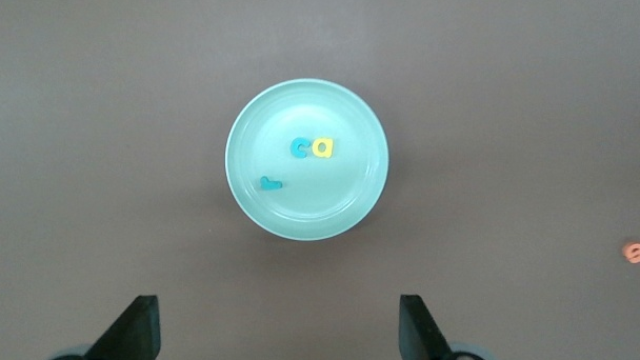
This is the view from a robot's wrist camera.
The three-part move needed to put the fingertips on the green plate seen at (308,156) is 0.01 m to the right, 0.02 m up and 0.35 m forward.
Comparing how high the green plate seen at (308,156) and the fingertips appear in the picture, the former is higher.
